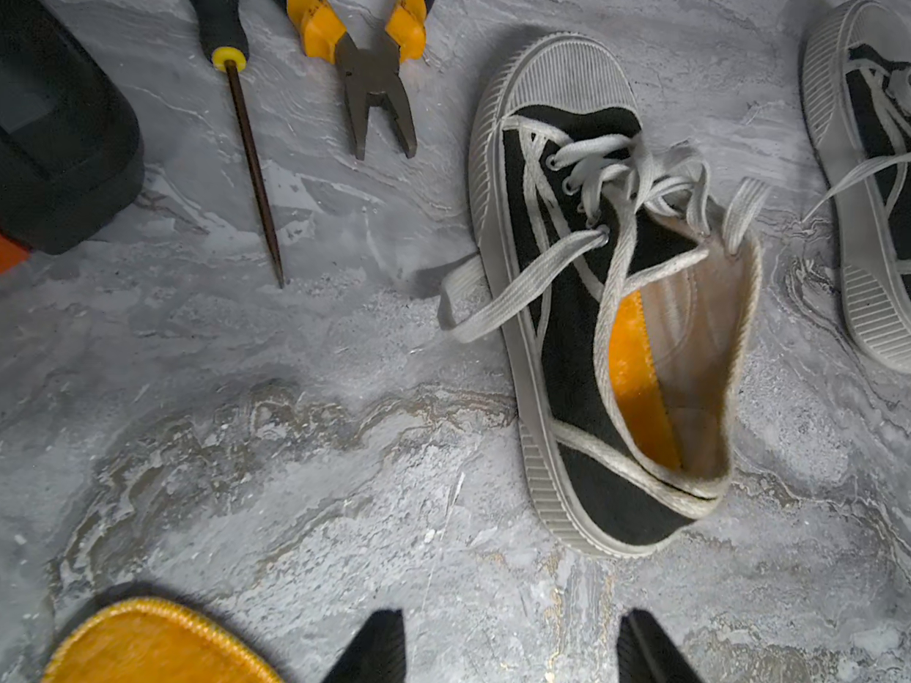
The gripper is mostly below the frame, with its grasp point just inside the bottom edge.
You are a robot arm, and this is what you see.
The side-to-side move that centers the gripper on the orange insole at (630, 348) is 6 centimeters to the right.
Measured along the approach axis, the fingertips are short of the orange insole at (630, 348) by 15 centimeters.
